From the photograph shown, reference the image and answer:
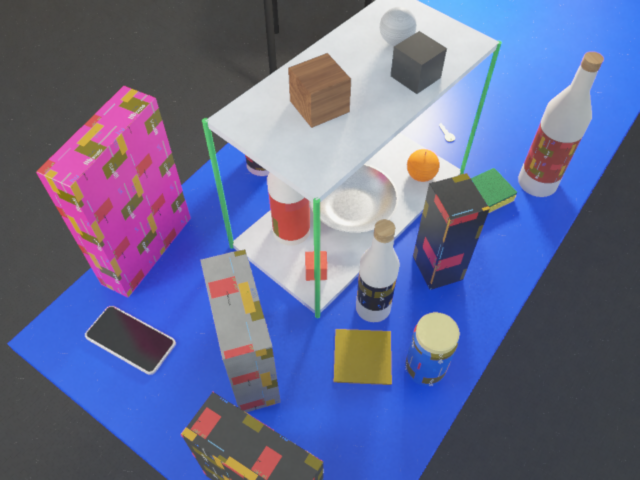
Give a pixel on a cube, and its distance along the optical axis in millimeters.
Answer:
(319, 89), 803 millimeters

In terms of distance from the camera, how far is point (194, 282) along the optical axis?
107.6 cm

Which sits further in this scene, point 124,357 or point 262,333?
point 124,357

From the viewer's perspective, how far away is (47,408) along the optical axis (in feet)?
5.43

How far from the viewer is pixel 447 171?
1.21 metres

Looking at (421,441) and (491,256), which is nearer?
(421,441)

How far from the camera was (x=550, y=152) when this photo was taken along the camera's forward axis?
1.09 metres

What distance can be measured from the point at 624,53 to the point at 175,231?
1104 millimetres

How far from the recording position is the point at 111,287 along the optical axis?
1.06m

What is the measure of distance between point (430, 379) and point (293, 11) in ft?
6.93

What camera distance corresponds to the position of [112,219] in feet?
3.04

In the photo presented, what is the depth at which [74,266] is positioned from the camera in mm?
1911

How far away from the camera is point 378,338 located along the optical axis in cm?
100.9

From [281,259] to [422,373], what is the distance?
323 millimetres

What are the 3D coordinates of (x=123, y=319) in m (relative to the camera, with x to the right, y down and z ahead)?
(-0.329, 0.133, 1.025)

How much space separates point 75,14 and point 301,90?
2227mm

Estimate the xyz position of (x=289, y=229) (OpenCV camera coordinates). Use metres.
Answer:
(-0.053, -0.018, 1.065)

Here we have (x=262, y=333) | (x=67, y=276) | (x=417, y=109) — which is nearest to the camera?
(x=262, y=333)
